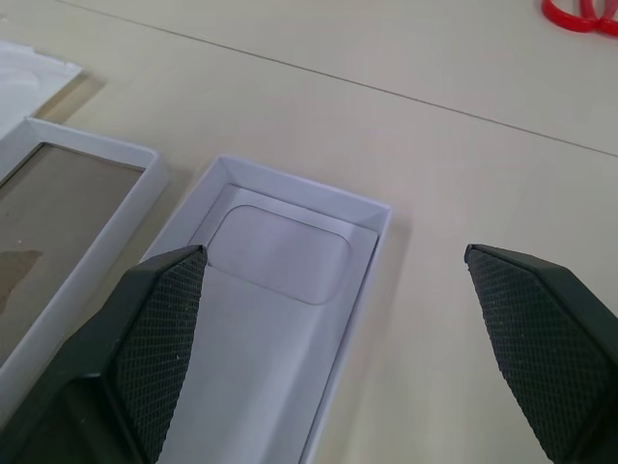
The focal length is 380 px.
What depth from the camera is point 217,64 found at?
291 millimetres

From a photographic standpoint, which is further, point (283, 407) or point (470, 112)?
point (470, 112)

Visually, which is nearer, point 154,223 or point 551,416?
point 551,416

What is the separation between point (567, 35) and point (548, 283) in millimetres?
344

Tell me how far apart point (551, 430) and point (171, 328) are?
7.3cm

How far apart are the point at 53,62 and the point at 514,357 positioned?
0.359m

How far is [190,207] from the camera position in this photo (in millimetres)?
202

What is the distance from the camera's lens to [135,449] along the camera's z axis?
0.061 meters

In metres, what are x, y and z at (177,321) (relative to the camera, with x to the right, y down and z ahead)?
(-0.026, 0.019, 0.078)

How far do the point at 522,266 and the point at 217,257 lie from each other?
15.0 centimetres

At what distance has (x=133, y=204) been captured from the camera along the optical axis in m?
0.198

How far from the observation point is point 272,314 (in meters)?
0.179

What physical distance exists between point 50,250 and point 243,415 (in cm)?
13.6

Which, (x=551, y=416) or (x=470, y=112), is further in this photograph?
(x=470, y=112)

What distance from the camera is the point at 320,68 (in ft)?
0.941

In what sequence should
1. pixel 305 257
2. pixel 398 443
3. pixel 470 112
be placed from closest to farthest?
pixel 398 443 → pixel 305 257 → pixel 470 112

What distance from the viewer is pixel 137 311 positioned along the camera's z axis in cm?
6.4

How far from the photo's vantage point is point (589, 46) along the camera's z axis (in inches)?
11.90

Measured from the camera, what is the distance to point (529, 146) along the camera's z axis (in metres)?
0.240

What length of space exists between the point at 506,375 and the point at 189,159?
206mm

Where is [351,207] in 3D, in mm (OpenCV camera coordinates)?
(25, -13, 202)

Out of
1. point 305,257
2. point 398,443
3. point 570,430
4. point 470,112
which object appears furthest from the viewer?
point 470,112

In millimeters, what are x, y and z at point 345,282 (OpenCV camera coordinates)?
(20, 25, 188)
